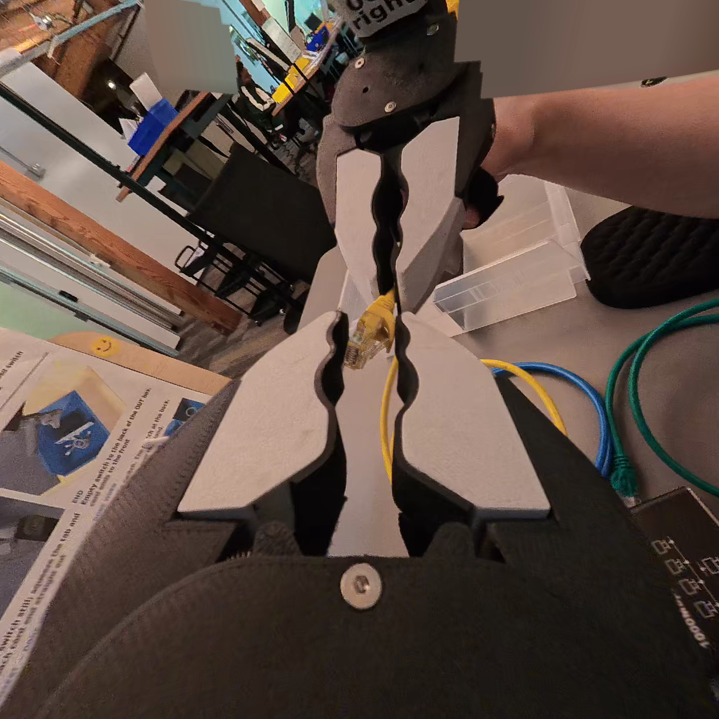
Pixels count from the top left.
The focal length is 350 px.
Question: Depth-wise, which is further back, point (154, 235) or point (130, 390)?
Answer: Point (154, 235) is the farther one.

Question: Compute the depth of point (693, 310) in camera coordinates.
Answer: It's 27cm away.

Question: Depth reading at point (64, 259)?
Answer: It's roughly 392cm from the lens.

